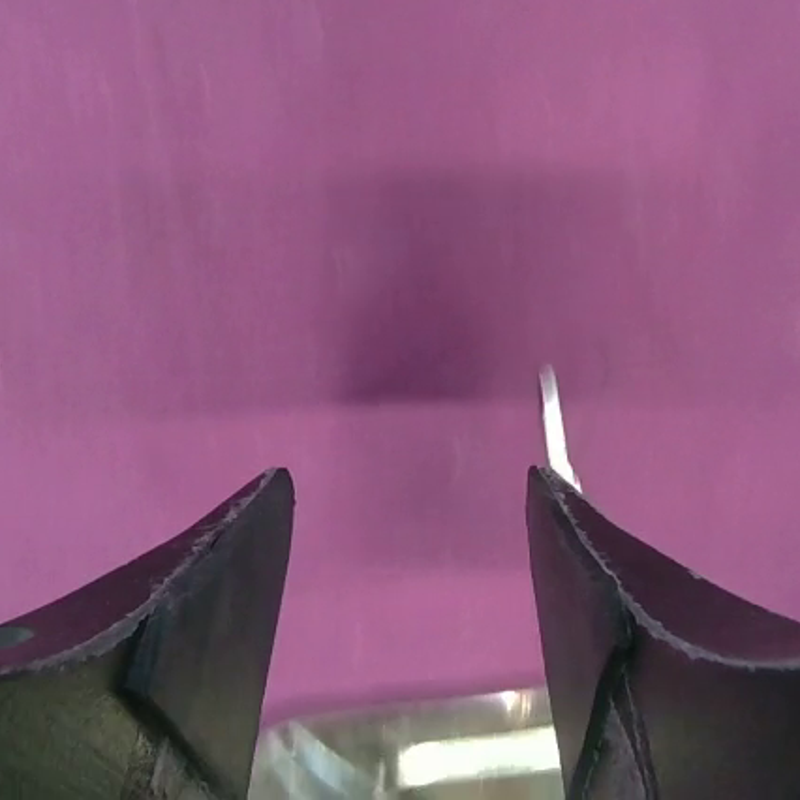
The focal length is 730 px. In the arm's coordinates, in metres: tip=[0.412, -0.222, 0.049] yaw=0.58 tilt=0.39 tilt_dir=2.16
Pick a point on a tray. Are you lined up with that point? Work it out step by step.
Tray: at (461, 753)
Going straight down, the gripper lands at: (416, 408)
Error right in the image ≈ 0.012 m
Error up in the image ≈ -0.127 m
Image right, in the arm's axes = (cos(yaw), sin(yaw)) = (cos(0.58), sin(0.58)) = (0.836, 0.548)
Image up, in the arm's axes = (-sin(yaw), cos(yaw)) = (-0.548, 0.836)
Move = error right × image right + error up × image up = 0.012 × (0.836, 0.548) + (-0.127) × (-0.548, 0.836) = (0.080, -0.100) m
New position = tip + move = (0.412, -0.222) + (0.080, -0.100) = (0.492, -0.322) m
Length of the move = √(0.080² + (-0.100)²) = 0.128 m
Lined up (within 0.02 m)? 0.128 ≥ 0.02, so no
